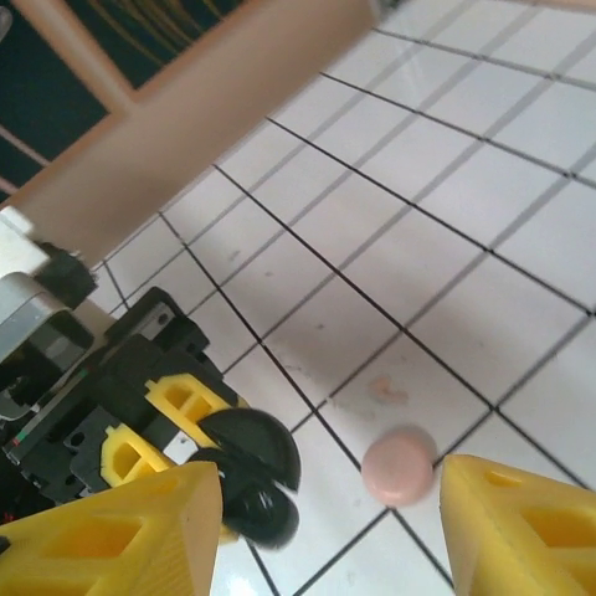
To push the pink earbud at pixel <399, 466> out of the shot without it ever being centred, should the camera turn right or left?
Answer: Left.
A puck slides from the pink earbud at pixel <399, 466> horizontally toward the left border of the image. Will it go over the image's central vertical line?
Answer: Yes.
